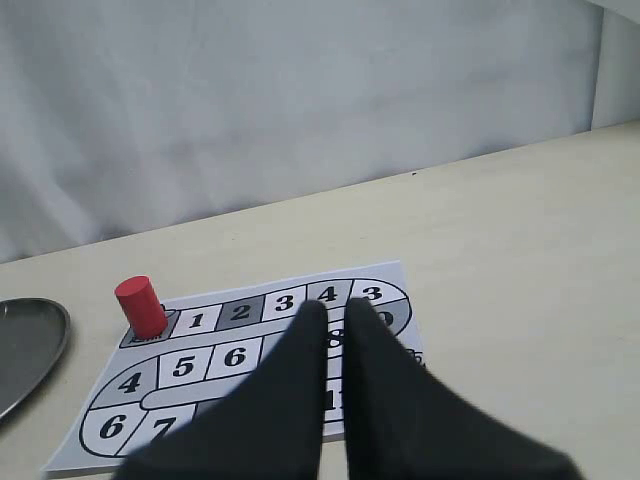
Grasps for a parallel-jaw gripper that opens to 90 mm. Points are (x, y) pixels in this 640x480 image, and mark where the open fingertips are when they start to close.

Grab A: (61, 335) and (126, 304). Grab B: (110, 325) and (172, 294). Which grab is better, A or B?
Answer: B

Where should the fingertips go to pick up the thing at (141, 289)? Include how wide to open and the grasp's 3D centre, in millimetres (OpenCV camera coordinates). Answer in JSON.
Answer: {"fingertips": [[115, 323], [169, 297]], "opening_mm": 56, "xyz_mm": [-178, 91, 501]}

